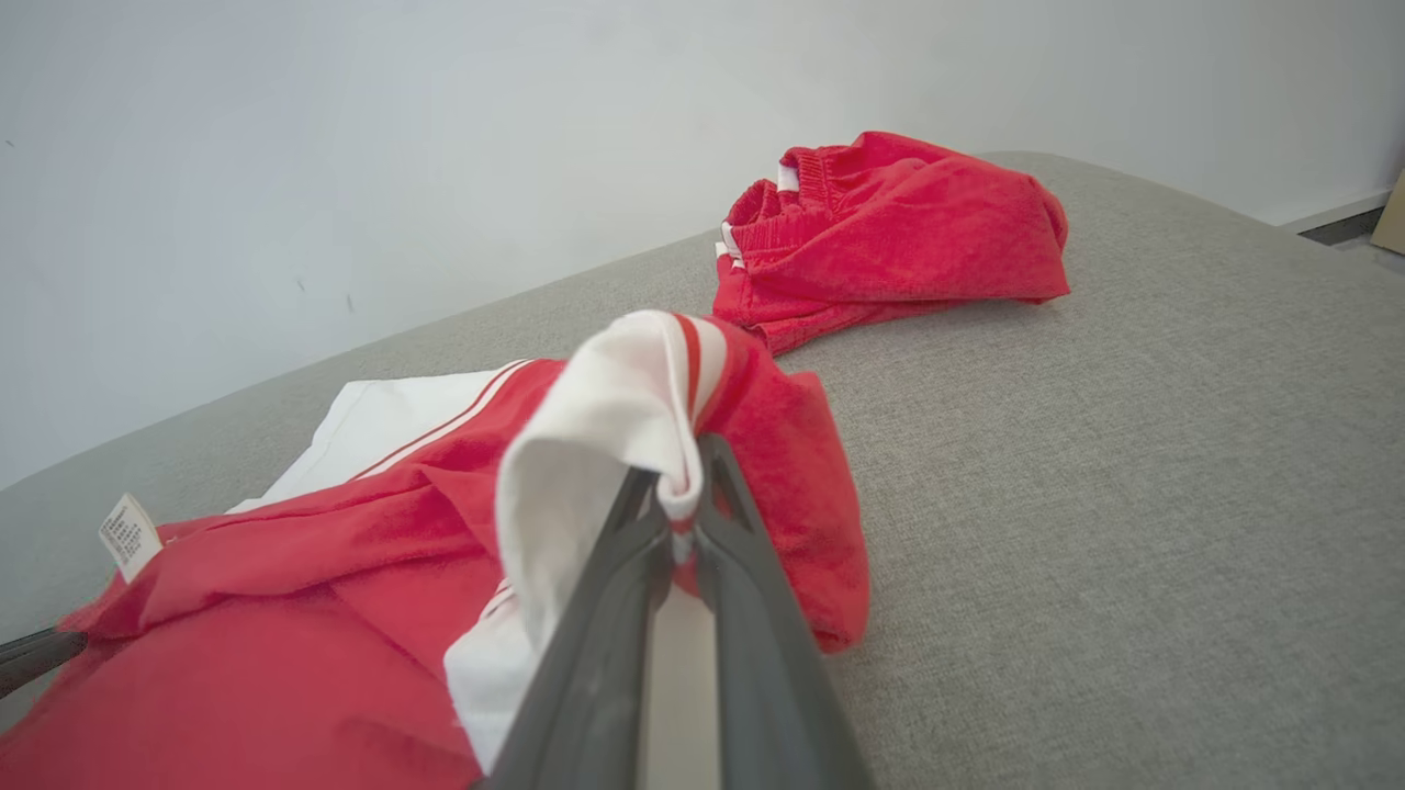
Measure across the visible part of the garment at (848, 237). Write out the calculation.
Real size ≈ 17.0 cm
Edges: (717, 263), (1055, 197)
Size in pixels = √((1055 - 717)² + (263 - 197)²) = 344 px
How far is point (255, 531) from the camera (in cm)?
19.3
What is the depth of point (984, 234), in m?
0.200
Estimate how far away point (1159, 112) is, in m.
0.520
